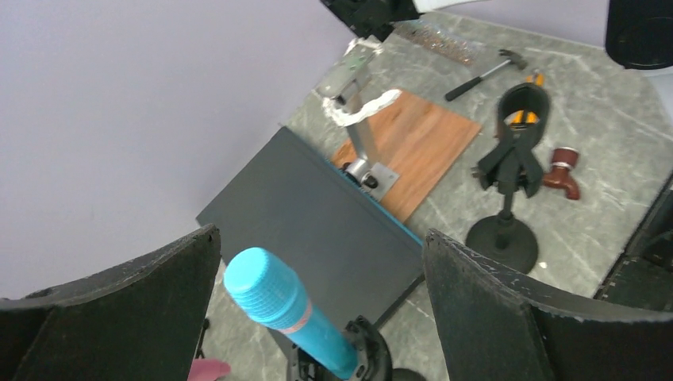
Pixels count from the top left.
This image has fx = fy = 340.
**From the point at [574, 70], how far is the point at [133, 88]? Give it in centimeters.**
80.6 cm

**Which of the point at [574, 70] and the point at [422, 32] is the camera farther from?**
the point at [574, 70]

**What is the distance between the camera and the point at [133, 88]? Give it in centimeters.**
58.4 cm

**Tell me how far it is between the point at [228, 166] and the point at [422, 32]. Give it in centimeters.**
53.4 cm

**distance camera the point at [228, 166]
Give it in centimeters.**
80.8 cm

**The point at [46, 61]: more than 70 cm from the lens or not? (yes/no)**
no

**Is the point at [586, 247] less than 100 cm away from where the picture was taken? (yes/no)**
yes

